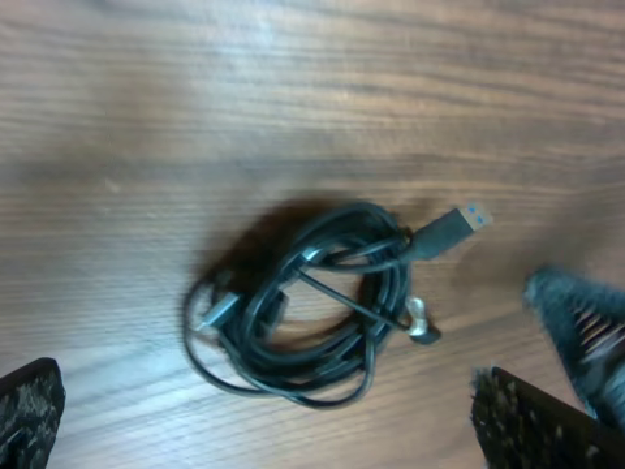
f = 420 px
| true distance pixel (x=582, y=65) to pixel (x=20, y=97) (millimetres) | 271 |
| pixel (x=551, y=315) depth from viewpoint (millimetres) | 217 |
| more remote of pixel (x=582, y=65) and pixel (x=20, y=97) | pixel (x=582, y=65) |
| deeper object, pixel (x=490, y=120) vs pixel (x=164, y=112) | pixel (x=490, y=120) |
| distance camera to pixel (x=42, y=265) (millimetres) | 177 |
| estimated 3D distance, pixel (x=164, y=112) to pixel (x=42, y=265) (millimetres) | 87 |
